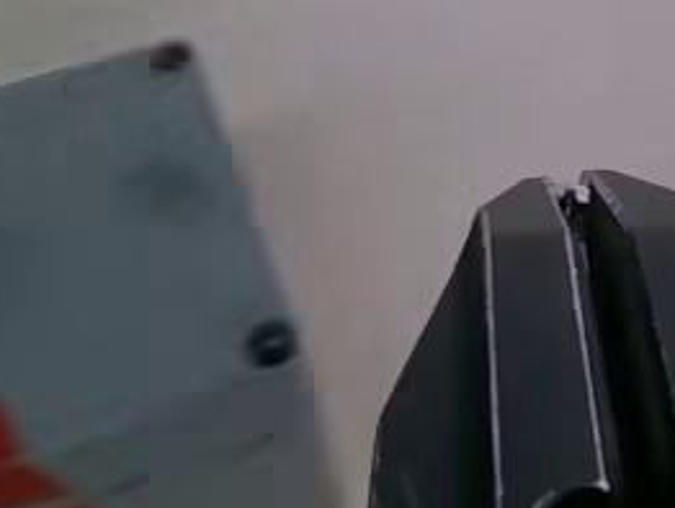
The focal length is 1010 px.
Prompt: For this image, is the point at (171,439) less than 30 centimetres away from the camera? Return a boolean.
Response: true

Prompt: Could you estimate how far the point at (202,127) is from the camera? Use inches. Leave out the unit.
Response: 6.8

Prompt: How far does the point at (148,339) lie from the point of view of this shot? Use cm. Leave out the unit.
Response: 15.2

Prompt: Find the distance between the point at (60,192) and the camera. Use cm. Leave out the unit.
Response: 16.8

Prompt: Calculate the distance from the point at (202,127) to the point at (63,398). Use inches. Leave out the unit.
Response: 2.0

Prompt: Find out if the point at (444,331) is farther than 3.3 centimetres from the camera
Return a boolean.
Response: true

